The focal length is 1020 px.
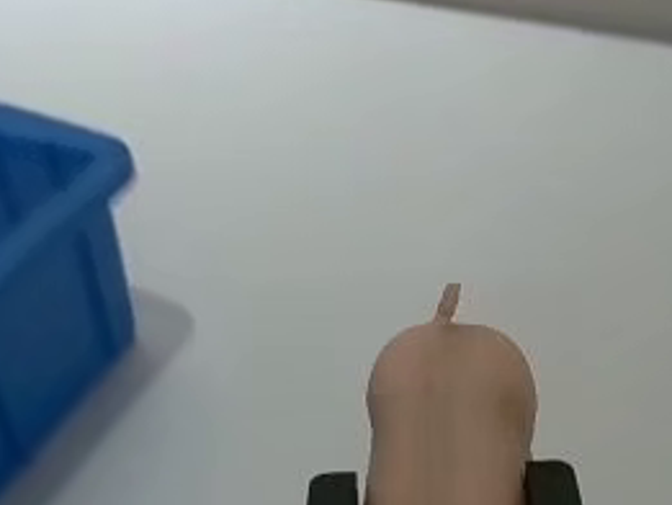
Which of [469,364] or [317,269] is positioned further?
[317,269]

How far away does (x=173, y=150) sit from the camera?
431 millimetres

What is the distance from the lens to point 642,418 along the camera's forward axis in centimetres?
30.4

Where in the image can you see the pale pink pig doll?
[451, 503]

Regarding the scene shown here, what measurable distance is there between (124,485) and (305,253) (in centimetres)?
11.3

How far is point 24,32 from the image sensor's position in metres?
0.52

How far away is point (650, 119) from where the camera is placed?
42.9 cm

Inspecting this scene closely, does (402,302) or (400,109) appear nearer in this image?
(402,302)

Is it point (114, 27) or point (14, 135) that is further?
point (114, 27)

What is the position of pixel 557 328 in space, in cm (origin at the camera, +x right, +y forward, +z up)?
(7.4, 33.6, -2.5)

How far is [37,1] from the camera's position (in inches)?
21.40

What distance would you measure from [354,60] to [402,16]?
0.05m

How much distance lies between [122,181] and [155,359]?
0.219 feet

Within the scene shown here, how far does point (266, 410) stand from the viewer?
0.32 meters

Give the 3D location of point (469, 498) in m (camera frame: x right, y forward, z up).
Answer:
(0.021, 0.159, -0.039)

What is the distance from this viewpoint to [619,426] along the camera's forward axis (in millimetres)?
302

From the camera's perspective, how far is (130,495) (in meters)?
0.29

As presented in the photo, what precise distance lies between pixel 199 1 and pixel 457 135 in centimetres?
18.3
